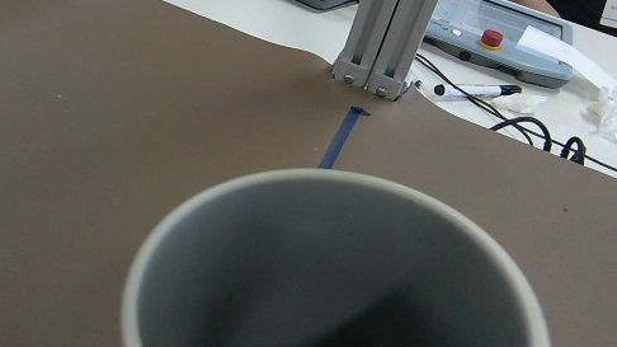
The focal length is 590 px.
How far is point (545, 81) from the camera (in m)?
0.853
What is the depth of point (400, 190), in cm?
14.5
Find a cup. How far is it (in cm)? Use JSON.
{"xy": [295, 286], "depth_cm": 16.5}
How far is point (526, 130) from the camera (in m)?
0.726
